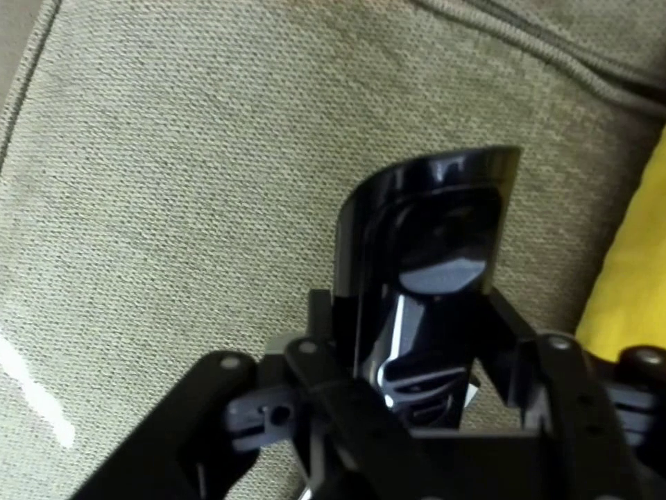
What depth would a depth sensor at the camera report for the black remote at 431,292?
1: 141 millimetres
2: 480 millimetres
3: 260 millimetres
4: 883 millimetres

1

How far away does the surface at 515,52 sit from the point where this was shot?
1: 263 millimetres
2: 170 millimetres

1

please estimate depth for the surface at 459,285
1: 142 millimetres
2: 253 millimetres
3: 448 millimetres

1

What's the distance between the surface at 176,463 and the black remote at 431,292?
1: 81 millimetres
2: 161 millimetres

1

Would you say the surface at 176,463 sits under 160 millimetres away from the camera?
1: Yes
2: No

1

